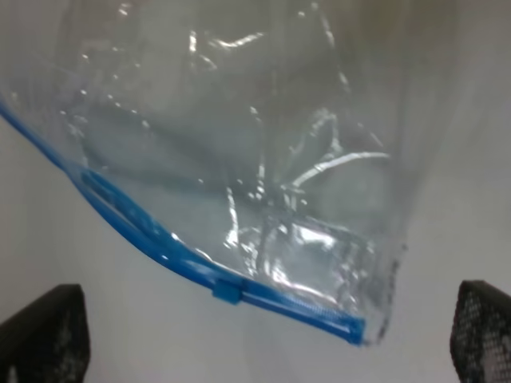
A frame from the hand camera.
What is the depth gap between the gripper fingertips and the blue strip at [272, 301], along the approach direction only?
79 mm

